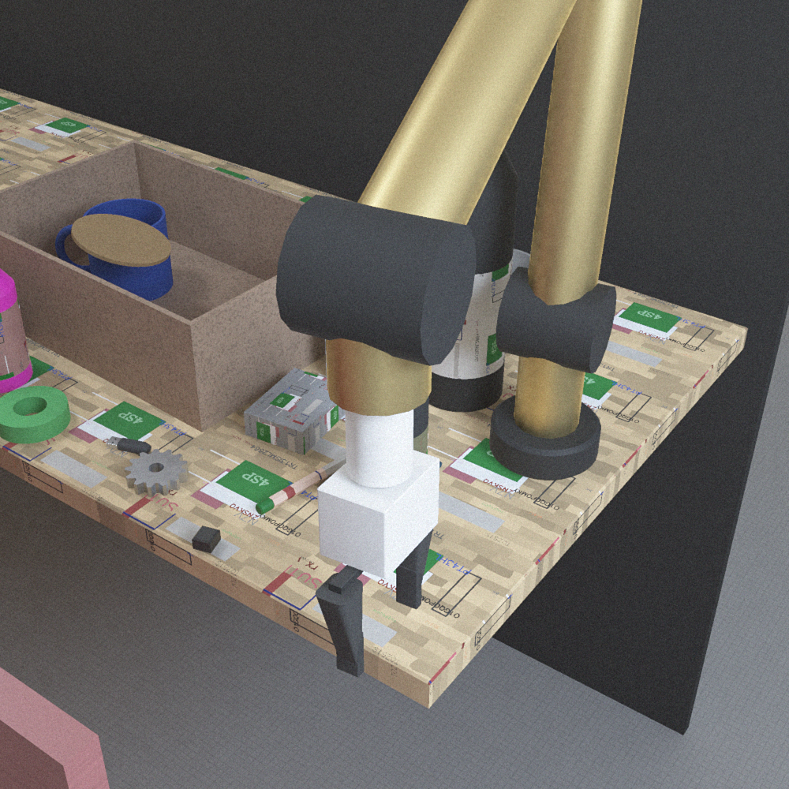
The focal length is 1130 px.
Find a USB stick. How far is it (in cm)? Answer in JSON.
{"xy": [129, 445], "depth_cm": 106.2}
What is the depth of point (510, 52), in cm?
66.1
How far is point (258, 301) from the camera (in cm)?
109.0
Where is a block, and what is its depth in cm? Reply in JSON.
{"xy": [206, 539], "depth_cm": 94.8}
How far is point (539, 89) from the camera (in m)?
1.394
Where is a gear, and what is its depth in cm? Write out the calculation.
Pixel: (156, 473)
Edges: (126, 474), (188, 470)
Span in the image = √((188 − 126)² + (474 − 470)²) = 62 px
Real span ≈ 5.6 cm
Depth = focal length × real span ÷ span in the image = 1130 × 5.6 ÷ 62 = 102.1 cm
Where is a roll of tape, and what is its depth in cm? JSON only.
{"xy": [36, 424], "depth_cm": 107.1}
